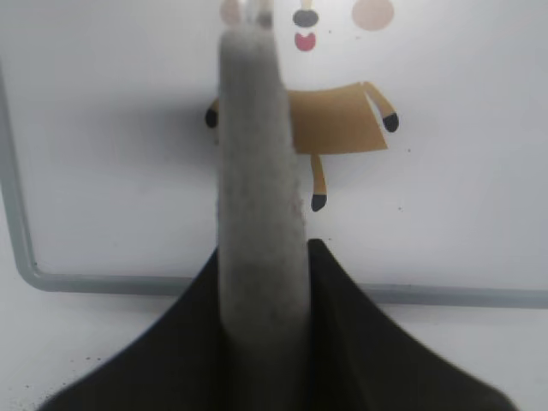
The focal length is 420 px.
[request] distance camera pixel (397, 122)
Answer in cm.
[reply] 14.7cm
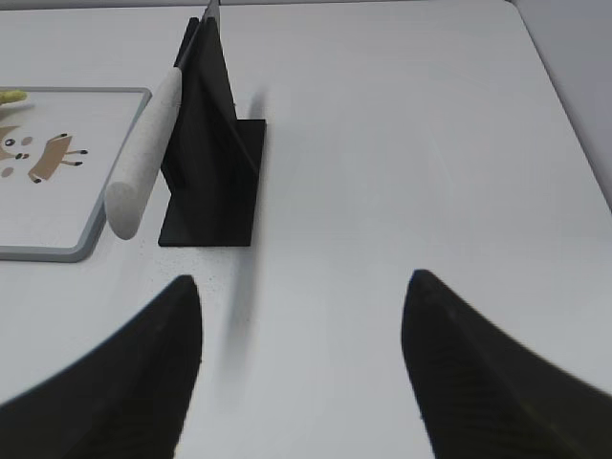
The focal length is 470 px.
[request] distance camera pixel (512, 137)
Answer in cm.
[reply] 46.0cm
